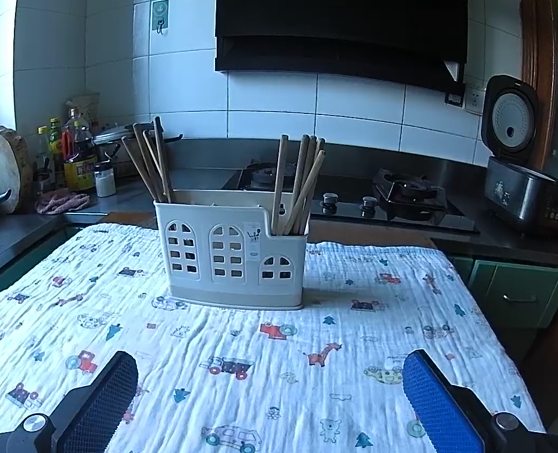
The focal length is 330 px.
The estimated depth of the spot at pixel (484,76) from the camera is 101.7 cm.
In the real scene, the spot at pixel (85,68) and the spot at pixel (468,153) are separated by 163.4 cm, point to point.
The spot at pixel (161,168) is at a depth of 39.2 cm.
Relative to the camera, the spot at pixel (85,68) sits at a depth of 114.4 cm.
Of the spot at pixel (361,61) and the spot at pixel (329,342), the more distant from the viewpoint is the spot at pixel (361,61).
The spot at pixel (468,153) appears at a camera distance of 114.7 cm.
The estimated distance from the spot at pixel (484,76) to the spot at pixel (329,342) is 123.9 cm.
